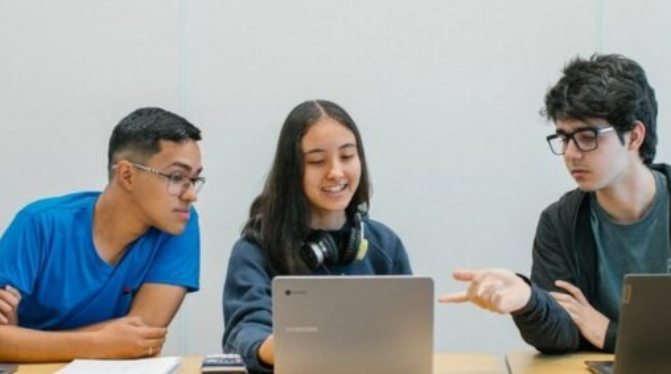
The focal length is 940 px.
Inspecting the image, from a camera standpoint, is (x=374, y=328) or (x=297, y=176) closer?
(x=374, y=328)

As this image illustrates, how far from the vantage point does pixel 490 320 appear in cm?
350

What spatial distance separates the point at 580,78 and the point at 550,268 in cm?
49

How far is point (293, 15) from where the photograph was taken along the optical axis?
11.3 feet

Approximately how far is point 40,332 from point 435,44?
182cm

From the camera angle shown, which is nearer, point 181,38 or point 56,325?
point 56,325

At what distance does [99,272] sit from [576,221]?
1.25m

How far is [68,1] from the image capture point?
3477 mm

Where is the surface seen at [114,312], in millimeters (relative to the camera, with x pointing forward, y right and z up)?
(2493, -590, -335)

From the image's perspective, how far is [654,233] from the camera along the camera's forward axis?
2348mm

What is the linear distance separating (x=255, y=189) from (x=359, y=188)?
44.1 inches

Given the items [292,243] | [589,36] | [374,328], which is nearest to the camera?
[374,328]

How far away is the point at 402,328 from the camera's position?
185 centimetres

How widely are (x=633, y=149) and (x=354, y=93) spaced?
132 centimetres

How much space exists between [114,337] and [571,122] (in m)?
1.23

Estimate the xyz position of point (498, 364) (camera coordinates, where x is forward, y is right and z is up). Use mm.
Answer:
(2168, 378, -410)

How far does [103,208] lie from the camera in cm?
251

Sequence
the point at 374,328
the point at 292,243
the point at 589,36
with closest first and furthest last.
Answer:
the point at 374,328 → the point at 292,243 → the point at 589,36

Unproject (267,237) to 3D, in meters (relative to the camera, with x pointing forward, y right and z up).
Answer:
(2.30, -0.17, -0.12)

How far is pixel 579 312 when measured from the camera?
2.23 metres

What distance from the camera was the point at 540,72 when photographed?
344cm

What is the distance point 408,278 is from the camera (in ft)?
5.88

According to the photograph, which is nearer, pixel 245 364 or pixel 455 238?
pixel 245 364
